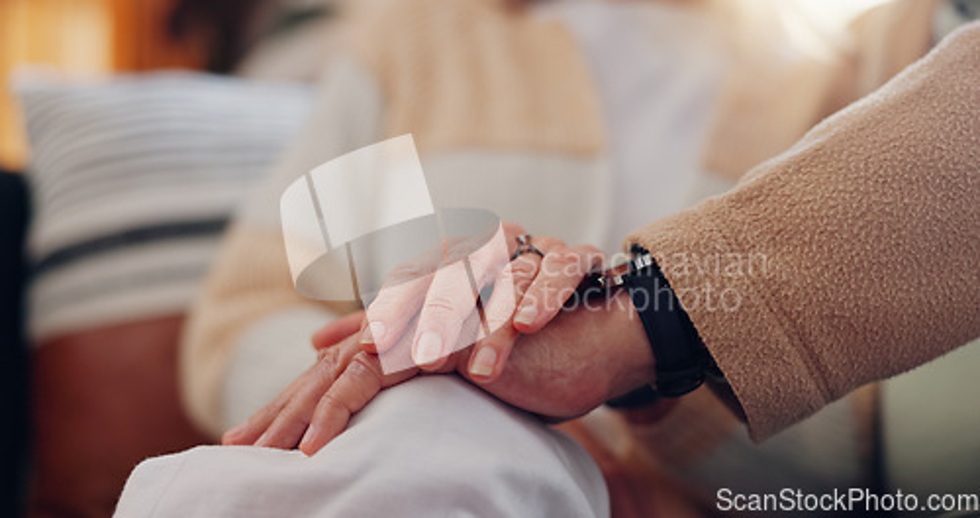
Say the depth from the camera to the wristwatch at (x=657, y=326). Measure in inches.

~14.8 in

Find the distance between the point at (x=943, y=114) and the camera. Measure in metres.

~0.360 m

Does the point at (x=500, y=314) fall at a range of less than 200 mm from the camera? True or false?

false

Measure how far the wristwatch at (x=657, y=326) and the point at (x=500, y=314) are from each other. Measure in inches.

~2.5 in

